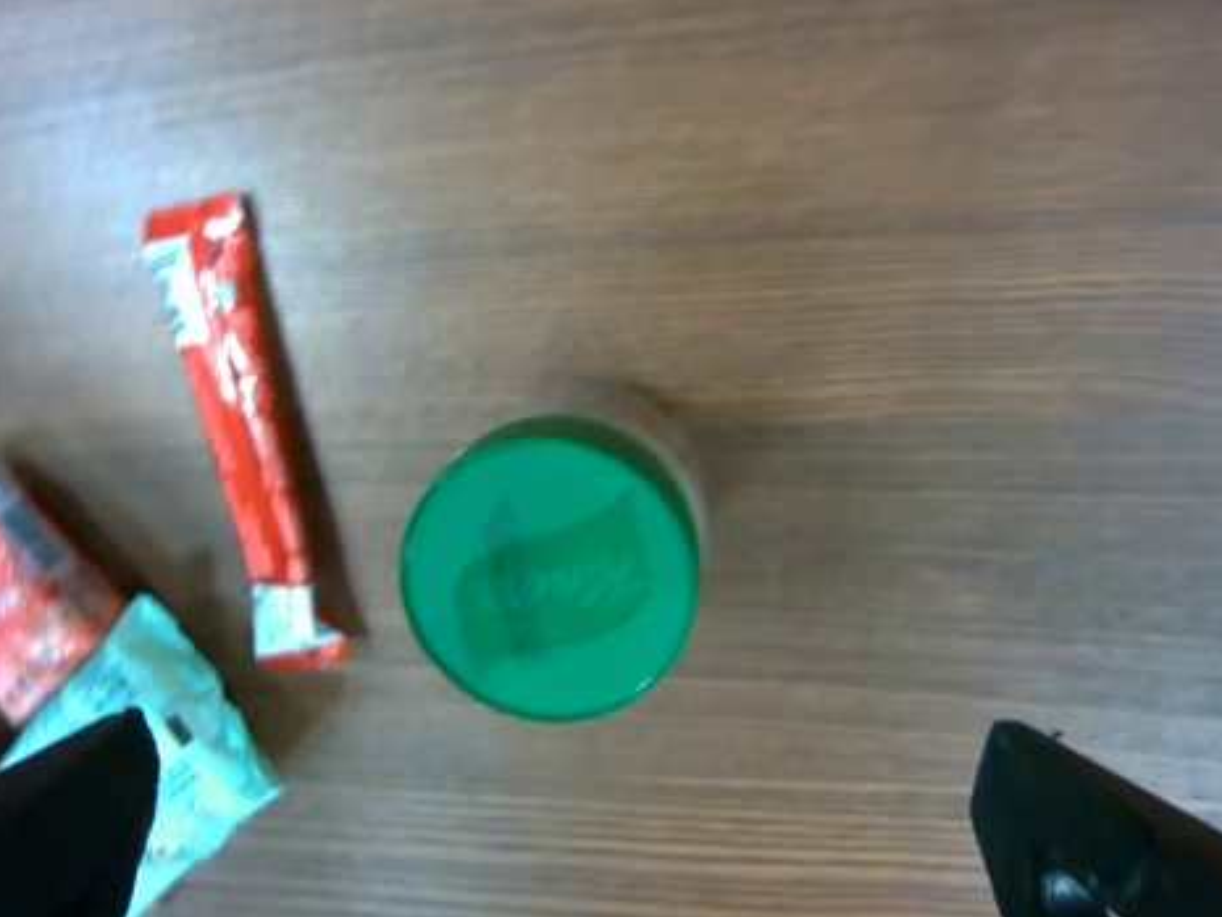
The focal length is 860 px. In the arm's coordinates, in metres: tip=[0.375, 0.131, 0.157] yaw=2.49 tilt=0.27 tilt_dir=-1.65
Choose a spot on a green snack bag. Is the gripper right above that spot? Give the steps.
Green snack bag: at (148, 673)
Where the gripper would land: (625, 542)
Offset right in the picture ≈ -0.162 m
Offset up in the picture ≈ -0.076 m
Picture right, in the arm's axes = (cos(yaw), sin(yaw)) = (cos(2.49), sin(2.49)) = (-0.795, 0.606)
Picture up, in the arm's axes = (-sin(yaw), cos(yaw)) = (-0.606, -0.795)
Move = offset right × picture right + offset up × picture up = -0.162 × (-0.795, 0.606) + (-0.076) × (-0.606, -0.795) = (0.175, -0.038) m
Goal = tip + move = (0.375, 0.131) + (0.175, -0.038) = (0.550, 0.093) m
Length of the move = √(0.175² + (-0.038)²) = 0.179 m
Lined up (within 0.02 m)? 0.179 ≥ 0.02, so no
